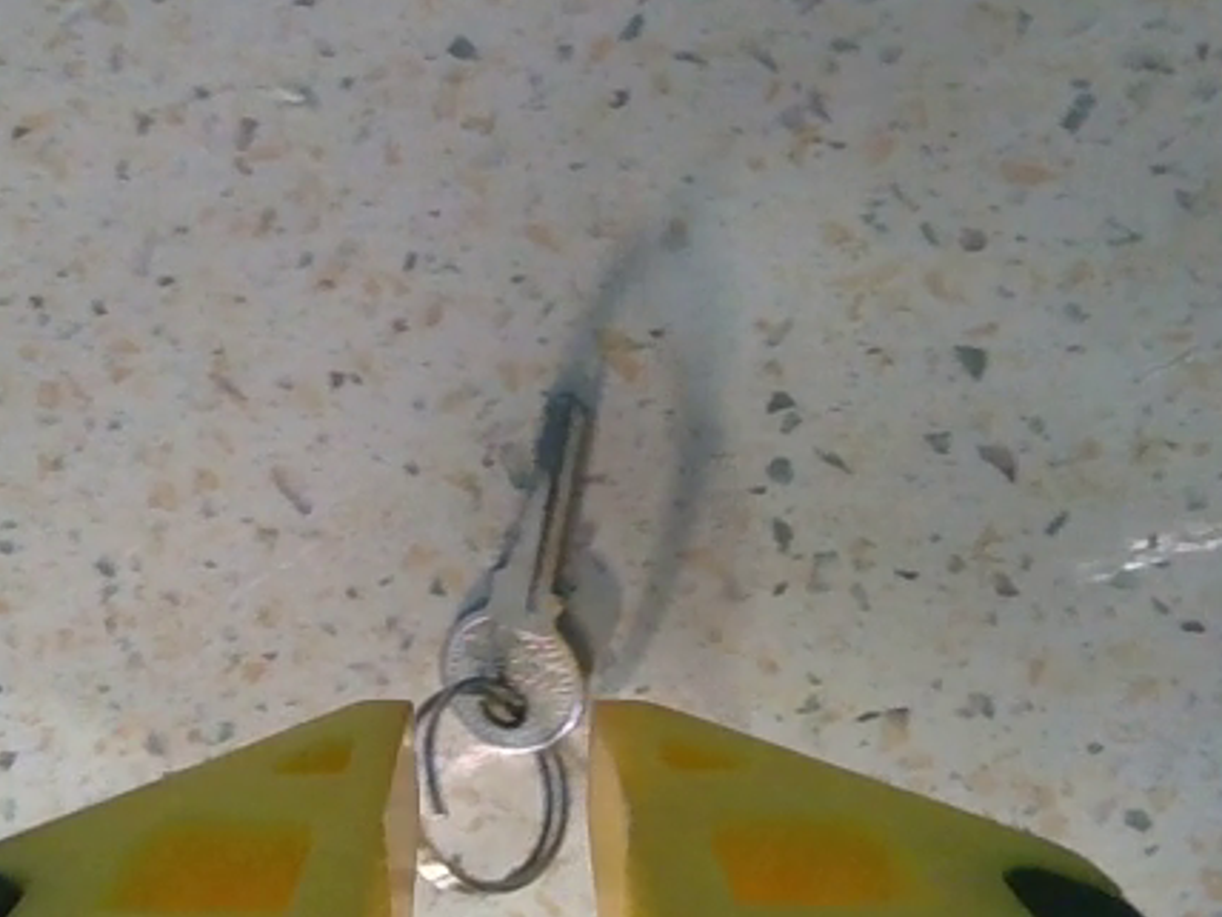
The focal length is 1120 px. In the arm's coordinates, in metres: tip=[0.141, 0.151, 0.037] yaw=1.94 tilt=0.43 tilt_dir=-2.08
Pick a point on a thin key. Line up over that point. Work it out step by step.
Thin key: at (512, 635)
Where the gripper would land: (574, 637)
Gap right in the image ≈ -0.007 m
Gap up in the image ≈ -0.001 m
Image right, in the arm's axes = (cos(yaw), sin(yaw)) = (cos(1.94), sin(1.94)) = (-0.361, 0.933)
Image up, in the arm's axes = (-sin(yaw), cos(yaw)) = (-0.933, -0.361)
Move = gap right * image right + gap up * image up = -0.007 * (-0.361, 0.933) + (-0.001) * (-0.933, -0.361) = (0.003, -0.006) m
New position = tip + move = (0.141, 0.151) + (0.003, -0.006) = (0.144, 0.145) m
Length of the move = sqrt(0.003^2 + (-0.006)^2) = 0.007 m
Lined up to begin with (within 0.02 m)? 0.007 < 0.02, so yes
